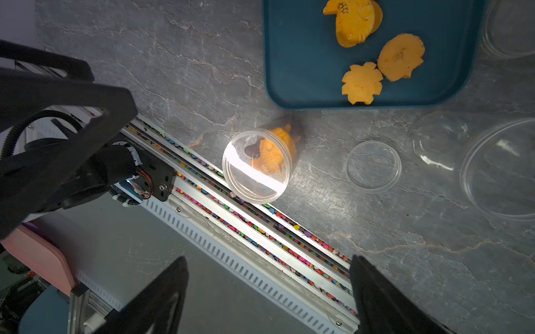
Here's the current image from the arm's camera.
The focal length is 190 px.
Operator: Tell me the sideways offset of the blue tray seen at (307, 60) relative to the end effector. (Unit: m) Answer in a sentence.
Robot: It's 0.05 meters right.
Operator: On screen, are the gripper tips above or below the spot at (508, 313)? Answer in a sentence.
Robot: The gripper tips appear above the spot at (508, 313) in the picture.
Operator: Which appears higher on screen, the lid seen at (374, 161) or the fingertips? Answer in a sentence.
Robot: In the frame, the lid seen at (374, 161) appears higher than the fingertips.
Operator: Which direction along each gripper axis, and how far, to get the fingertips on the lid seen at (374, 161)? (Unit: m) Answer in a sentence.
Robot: Shift 0.14 meters right, 0.02 meters down and 0.16 meters forward.
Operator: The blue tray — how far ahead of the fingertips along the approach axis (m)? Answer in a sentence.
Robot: I'd say 0.20 meters.
